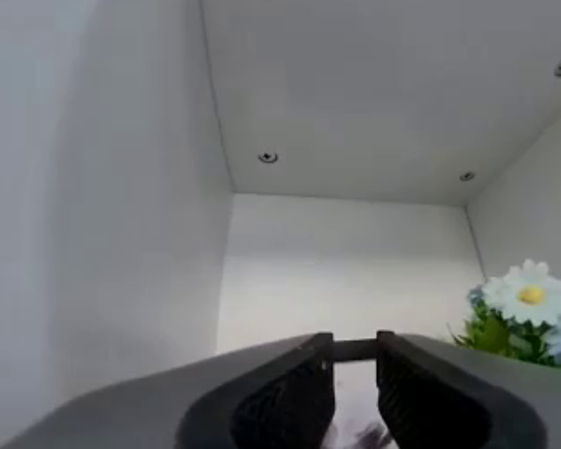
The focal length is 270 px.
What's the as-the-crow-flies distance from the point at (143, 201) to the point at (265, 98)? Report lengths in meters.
0.102 m
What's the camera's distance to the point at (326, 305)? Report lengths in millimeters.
223 mm
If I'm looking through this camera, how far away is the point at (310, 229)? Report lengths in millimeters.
252 mm
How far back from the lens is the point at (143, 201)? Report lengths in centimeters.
10.2 cm
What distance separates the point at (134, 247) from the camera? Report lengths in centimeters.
9.7 cm
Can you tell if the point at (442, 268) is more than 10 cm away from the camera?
Yes
